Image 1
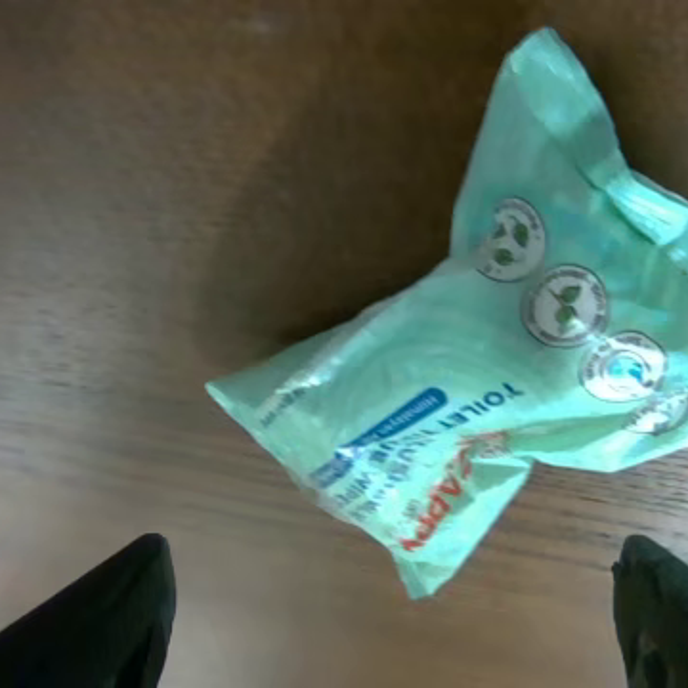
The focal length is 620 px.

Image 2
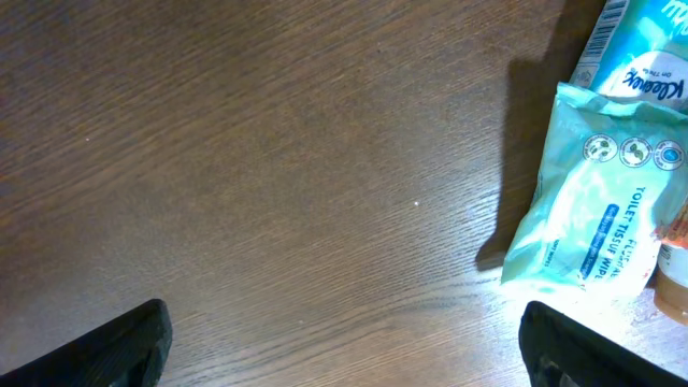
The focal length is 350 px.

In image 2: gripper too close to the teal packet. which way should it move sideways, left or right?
left
